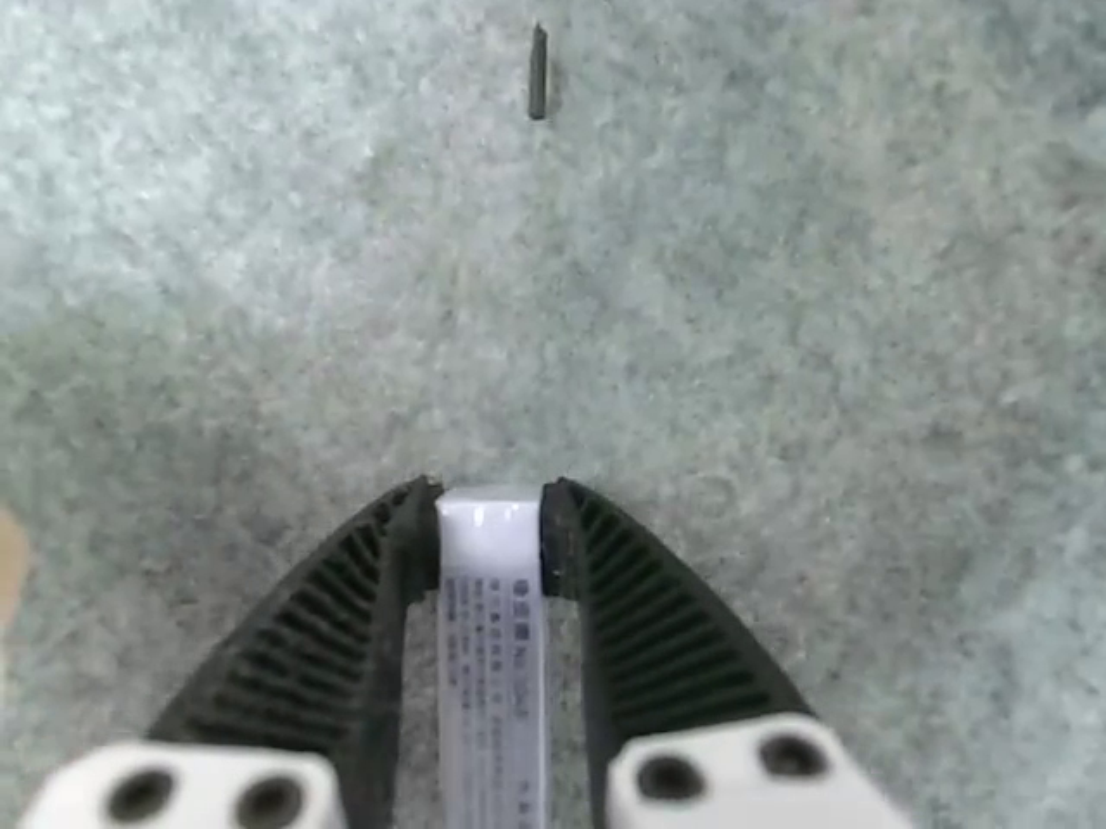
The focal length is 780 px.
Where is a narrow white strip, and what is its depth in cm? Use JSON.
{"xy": [493, 657], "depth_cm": 11.7}
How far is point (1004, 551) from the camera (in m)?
0.120
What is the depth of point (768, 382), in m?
0.118
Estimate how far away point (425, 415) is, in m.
0.120
